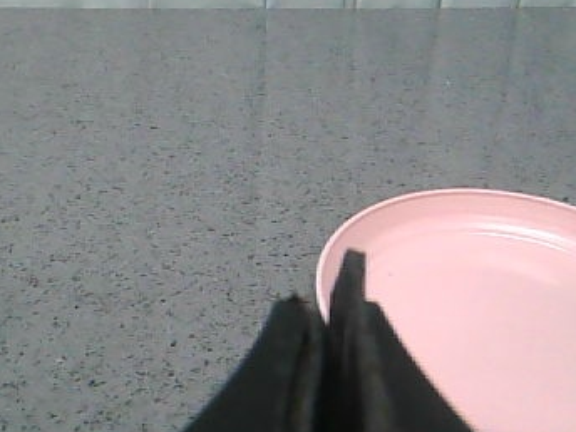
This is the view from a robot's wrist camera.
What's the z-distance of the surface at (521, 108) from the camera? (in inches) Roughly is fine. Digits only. 25
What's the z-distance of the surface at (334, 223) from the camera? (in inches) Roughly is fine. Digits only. 19
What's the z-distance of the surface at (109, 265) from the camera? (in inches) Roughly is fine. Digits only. 17
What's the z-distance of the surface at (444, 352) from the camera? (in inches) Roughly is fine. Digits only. 15
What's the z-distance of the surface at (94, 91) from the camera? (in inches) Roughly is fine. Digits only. 25
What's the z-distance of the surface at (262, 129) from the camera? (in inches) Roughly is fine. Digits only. 23
